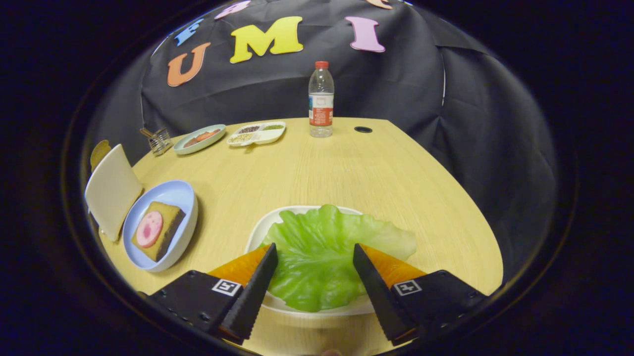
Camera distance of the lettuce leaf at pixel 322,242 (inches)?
5.8
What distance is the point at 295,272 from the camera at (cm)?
11.7
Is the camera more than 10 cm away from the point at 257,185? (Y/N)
Y
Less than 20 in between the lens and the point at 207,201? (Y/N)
Y
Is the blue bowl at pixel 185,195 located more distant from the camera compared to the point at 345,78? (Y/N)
N
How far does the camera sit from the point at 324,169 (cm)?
28.3
